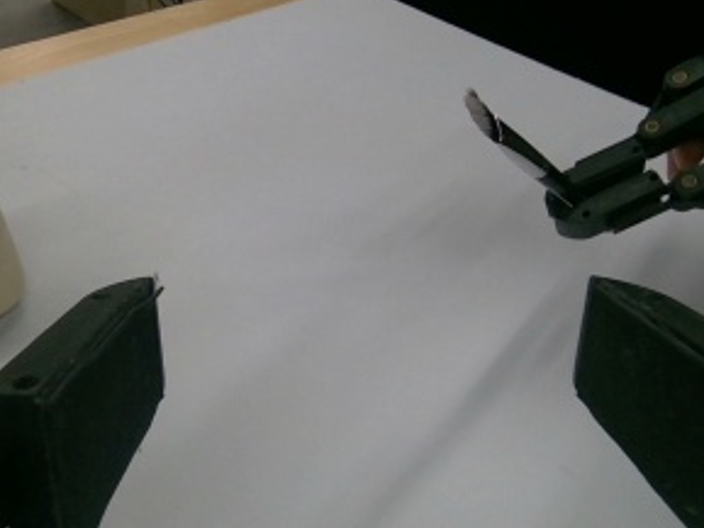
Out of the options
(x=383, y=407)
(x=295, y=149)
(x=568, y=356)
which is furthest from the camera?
(x=295, y=149)

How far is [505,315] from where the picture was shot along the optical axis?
0.947 ft

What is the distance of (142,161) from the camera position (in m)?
0.331

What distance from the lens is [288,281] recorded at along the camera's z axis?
0.919 ft

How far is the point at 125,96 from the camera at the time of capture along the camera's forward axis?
1.253ft

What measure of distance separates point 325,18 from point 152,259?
36.4cm

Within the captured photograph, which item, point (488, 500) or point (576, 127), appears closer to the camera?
point (488, 500)

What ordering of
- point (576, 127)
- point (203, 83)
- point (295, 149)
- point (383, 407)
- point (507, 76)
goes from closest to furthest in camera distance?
point (383, 407), point (295, 149), point (203, 83), point (576, 127), point (507, 76)

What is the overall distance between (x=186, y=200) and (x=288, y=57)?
0.696ft

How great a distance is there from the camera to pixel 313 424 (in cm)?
22.6

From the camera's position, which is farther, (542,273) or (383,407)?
(542,273)

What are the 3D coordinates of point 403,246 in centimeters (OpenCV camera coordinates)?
(2.9, -1.0, 31.4)

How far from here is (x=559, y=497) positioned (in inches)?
8.74

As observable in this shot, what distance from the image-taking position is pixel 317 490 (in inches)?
8.12

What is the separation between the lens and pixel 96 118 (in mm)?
357

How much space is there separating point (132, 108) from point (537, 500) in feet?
1.143

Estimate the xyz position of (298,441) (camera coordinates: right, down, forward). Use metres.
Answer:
(-0.023, 0.075, 0.219)

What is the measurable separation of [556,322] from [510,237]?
66mm

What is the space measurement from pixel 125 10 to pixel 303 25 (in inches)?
54.81

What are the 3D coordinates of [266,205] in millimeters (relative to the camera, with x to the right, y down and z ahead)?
(-52, -36, 320)

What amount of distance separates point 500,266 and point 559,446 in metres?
0.110

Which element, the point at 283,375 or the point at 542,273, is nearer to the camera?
the point at 283,375

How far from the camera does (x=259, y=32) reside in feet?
1.602
